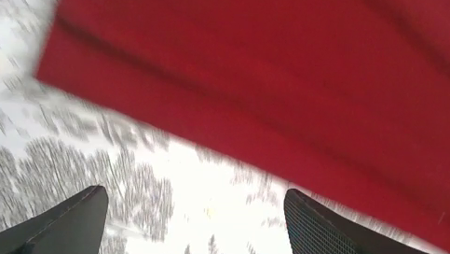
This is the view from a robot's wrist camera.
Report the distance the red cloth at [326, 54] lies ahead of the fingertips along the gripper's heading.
Close to 14.7 cm.
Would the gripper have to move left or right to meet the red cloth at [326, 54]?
I'm going with right.
